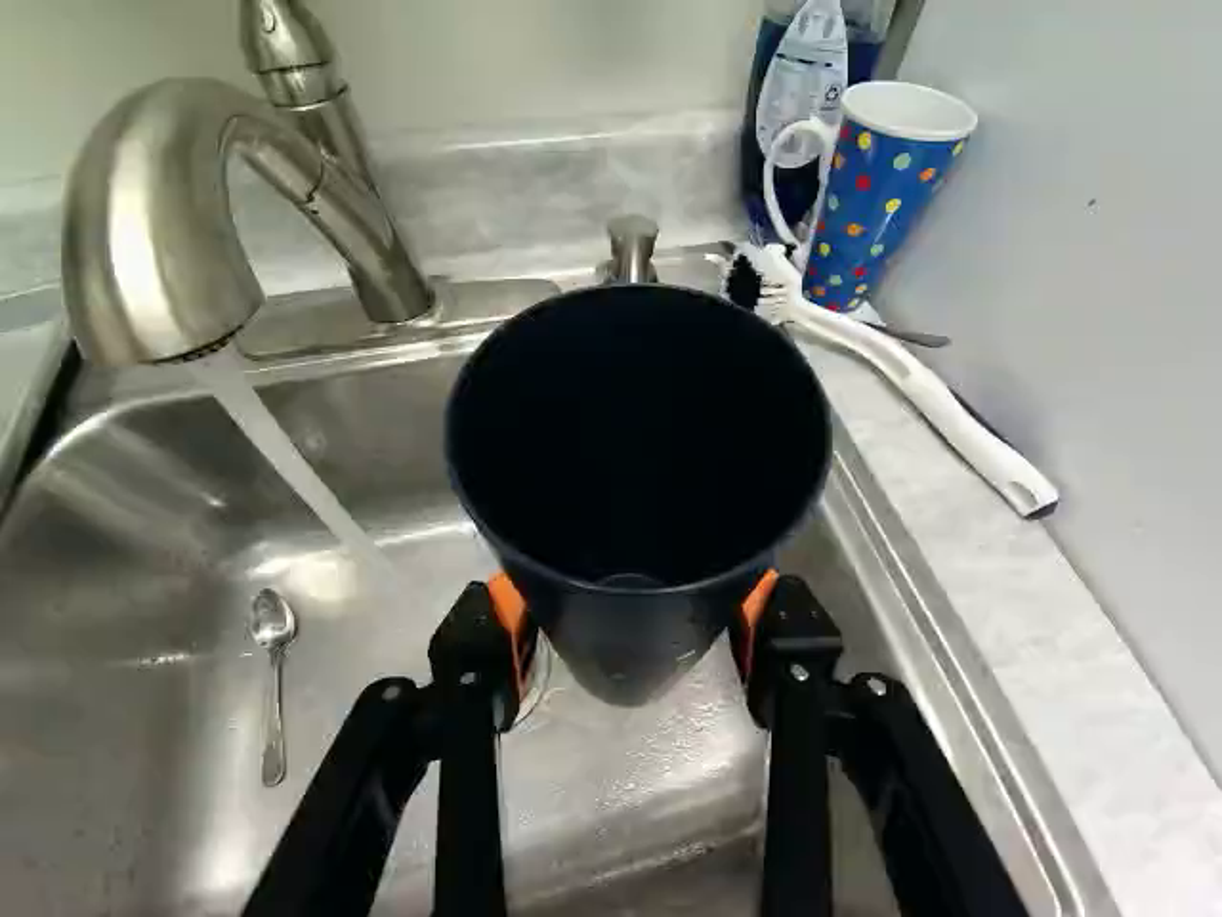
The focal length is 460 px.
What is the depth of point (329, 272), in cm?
40.3
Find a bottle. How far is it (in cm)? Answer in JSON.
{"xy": [799, 67], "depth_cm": 32.4}
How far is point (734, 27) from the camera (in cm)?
35.8
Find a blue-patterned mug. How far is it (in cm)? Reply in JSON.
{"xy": [902, 134], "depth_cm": 27.8}
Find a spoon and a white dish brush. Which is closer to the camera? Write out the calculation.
Spoon: at (273, 621), depth ≈ 43.3 cm
White dish brush: at (760, 281), depth ≈ 34.7 cm
Comparison: 34.7 < 43.3
Answer: white dish brush
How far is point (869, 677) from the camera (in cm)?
12.2
